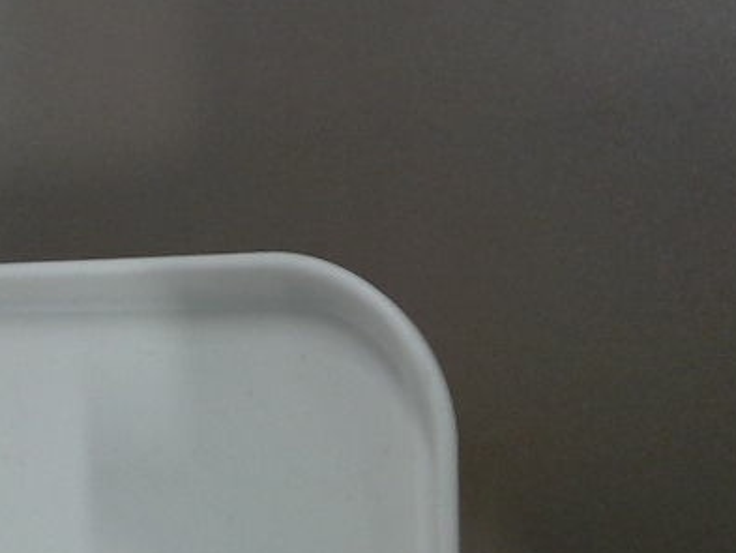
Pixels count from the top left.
Operator: How far away from the viewer does pixel (328, 182) sit?
Robot: ~9.6 in
Operator: If I'm looking through this camera, how far away is pixel (4, 75)?
Robot: ~11.1 in
Operator: In this picture, how far from the camera is pixel (673, 546)?
Robot: ~8.2 in
